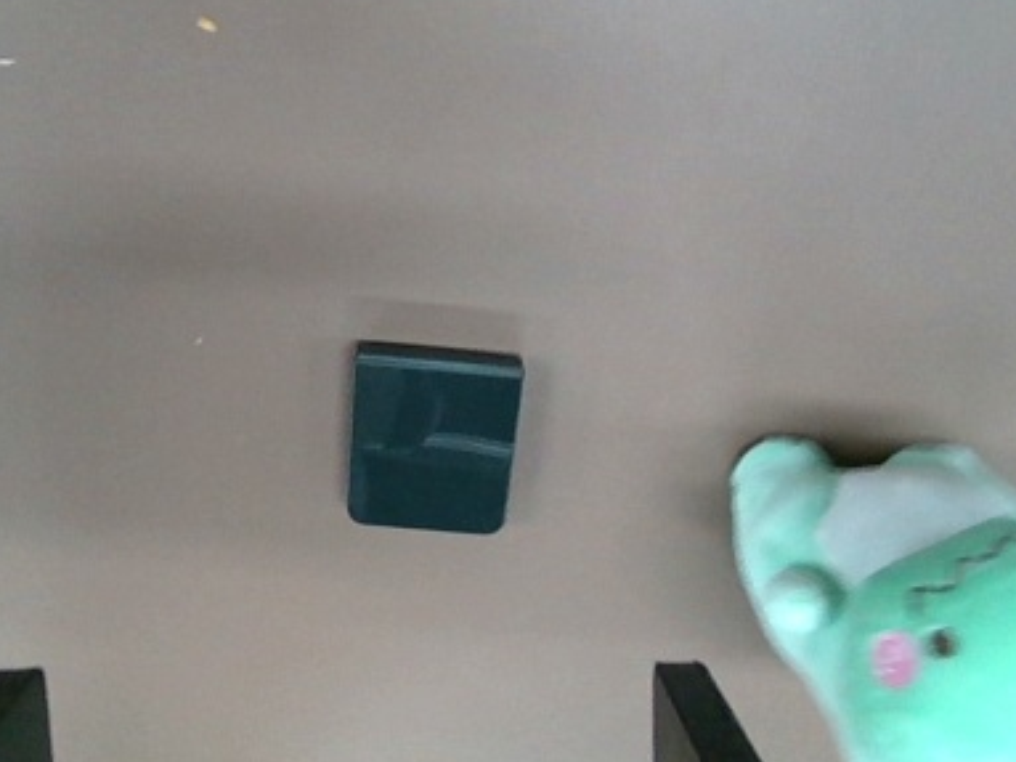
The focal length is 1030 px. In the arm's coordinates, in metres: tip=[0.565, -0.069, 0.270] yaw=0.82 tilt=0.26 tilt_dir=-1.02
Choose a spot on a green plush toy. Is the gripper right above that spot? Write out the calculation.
Green plush toy: pixel (969, 654)
Where the gripper would land: (433, 212)
Error right in the picture ≈ 0.164 m
Error up in the picture ≈ -0.091 m
Picture right, in the arm's axes = (cos(yaw), sin(yaw)) = (cos(0.82), sin(0.82)) = (0.682, 0.731)
Picture up, in the arm's axes = (-sin(yaw), cos(yaw)) = (-0.731, 0.682)
Move = error right × picture right + error up × picture up = 0.164 × (0.682, 0.731) + (-0.091) × (-0.731, 0.682) = (0.178, 0.058) m
Goal = tip + move = (0.565, -0.069) + (0.178, 0.058) = (0.743, -0.011) m
Length of the move = √(0.178² + 0.058²) = 0.187 m
Lined up (within 0.02 m)? 0.187 ≥ 0.02, so no
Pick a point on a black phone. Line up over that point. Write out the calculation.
Black phone: pixel (436, 439)
Where the gripper would land: (433, 212)
Error right in the picture ≈ 0.001 m
Error up in the picture ≈ -0.099 m
Picture right, in the arm's axes = (cos(yaw), sin(yaw)) = (cos(0.82), sin(0.82)) = (0.682, 0.731)
Picture up, in the arm's axes = (-sin(yaw), cos(yaw)) = (-0.731, 0.682)
Move = error right × picture right + error up × picture up = 0.001 × (0.682, 0.731) + (-0.099) × (-0.731, 0.682) = (0.073, -0.067) m
Goal = tip + move = (0.565, -0.069) + (0.073, -0.067) = (0.638, -0.136) m
Length of the move = √(0.073² + (-0.067)²) = 0.099 m
Lined up before moving (within 0.02 m)? 0.099 ≥ 0.02, so no
